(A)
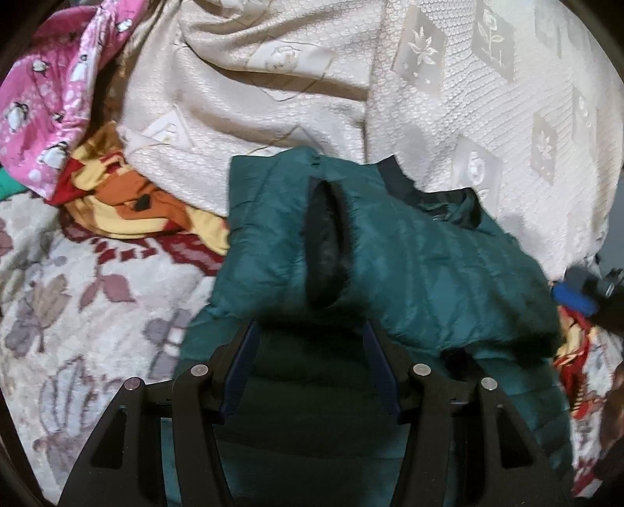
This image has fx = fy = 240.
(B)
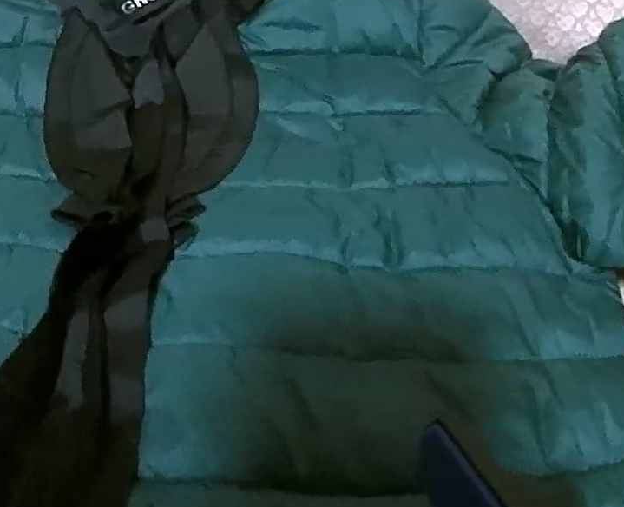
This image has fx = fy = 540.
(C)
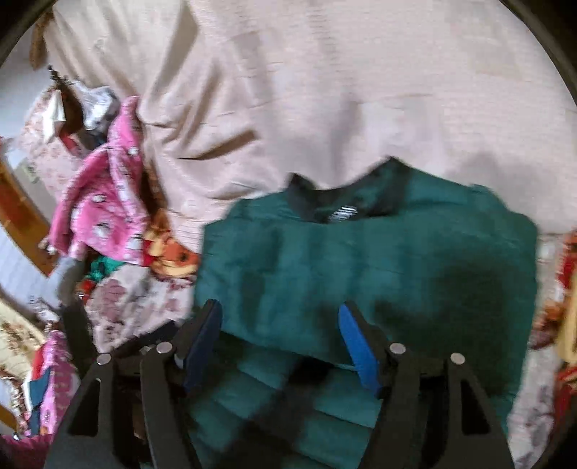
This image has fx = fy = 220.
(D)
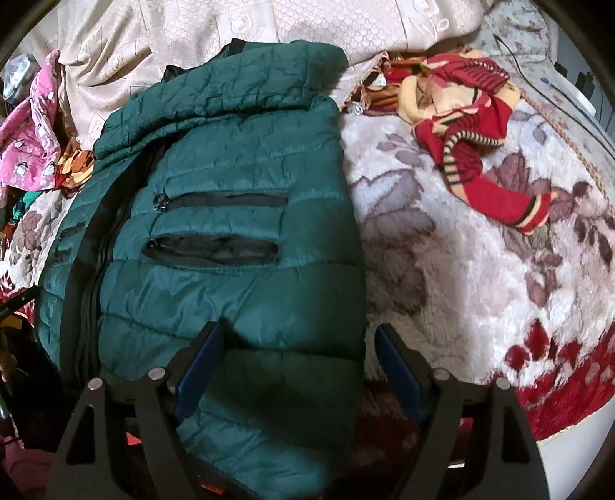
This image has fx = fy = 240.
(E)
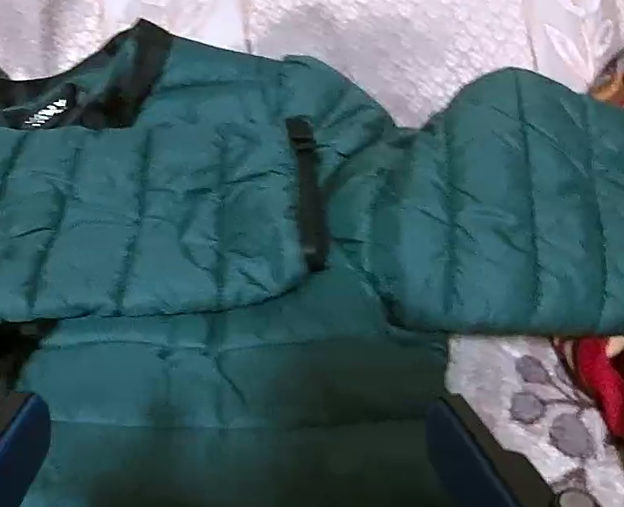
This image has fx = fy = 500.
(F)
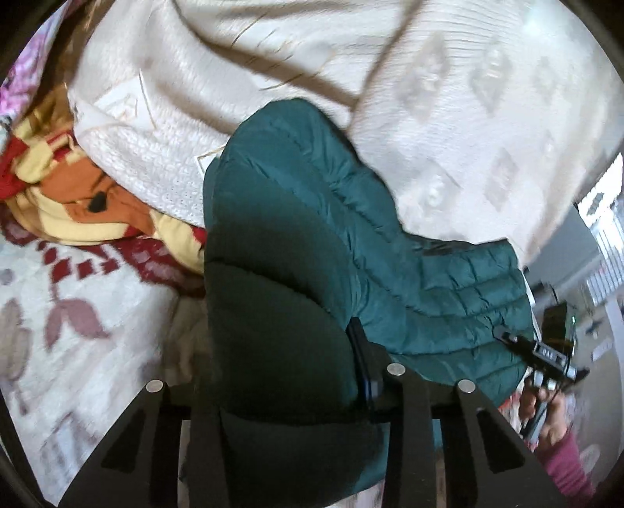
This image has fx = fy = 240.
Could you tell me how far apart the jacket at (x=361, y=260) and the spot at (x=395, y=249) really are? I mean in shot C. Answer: approximately 3.4 centimetres
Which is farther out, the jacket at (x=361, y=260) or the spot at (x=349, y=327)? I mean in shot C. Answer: the jacket at (x=361, y=260)
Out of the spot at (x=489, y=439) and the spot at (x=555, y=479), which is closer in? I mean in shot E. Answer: the spot at (x=489, y=439)
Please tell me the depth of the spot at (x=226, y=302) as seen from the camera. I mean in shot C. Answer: approximately 25.4 centimetres
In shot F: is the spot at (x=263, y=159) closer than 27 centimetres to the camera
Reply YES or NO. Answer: YES
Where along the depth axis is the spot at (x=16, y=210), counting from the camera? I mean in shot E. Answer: approximately 25.9 centimetres
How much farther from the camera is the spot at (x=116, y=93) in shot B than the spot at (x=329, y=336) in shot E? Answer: 4.2 centimetres
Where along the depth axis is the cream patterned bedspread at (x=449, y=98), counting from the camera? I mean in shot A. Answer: approximately 24.5 centimetres
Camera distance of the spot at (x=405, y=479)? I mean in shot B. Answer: approximately 14.5 centimetres
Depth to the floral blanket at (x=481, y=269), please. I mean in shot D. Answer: approximately 13.9 centimetres
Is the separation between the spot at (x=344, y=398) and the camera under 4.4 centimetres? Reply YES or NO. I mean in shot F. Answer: NO
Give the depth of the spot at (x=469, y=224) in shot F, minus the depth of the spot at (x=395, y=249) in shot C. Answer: 23.4 centimetres
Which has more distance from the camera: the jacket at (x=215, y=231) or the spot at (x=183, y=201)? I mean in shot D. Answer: the spot at (x=183, y=201)
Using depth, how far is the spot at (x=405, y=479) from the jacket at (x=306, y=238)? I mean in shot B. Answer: approximately 10.9 centimetres
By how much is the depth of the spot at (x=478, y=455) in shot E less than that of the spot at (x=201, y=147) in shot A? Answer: 19.0 centimetres
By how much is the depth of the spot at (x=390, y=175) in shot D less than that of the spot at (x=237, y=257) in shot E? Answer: 6.8 centimetres
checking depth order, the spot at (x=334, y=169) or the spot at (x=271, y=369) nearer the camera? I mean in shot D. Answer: the spot at (x=271, y=369)
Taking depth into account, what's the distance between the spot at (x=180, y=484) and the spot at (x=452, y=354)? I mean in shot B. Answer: approximately 10.0 centimetres
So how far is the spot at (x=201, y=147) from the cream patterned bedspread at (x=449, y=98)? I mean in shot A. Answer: approximately 36.1 centimetres
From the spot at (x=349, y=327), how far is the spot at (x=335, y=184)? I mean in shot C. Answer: approximately 22.3 centimetres
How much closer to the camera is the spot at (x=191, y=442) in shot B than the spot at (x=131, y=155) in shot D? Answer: 12.6 centimetres
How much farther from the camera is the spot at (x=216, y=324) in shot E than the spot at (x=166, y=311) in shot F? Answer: 6.3 centimetres
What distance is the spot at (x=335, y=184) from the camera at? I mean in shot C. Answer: approximately 28.3 centimetres
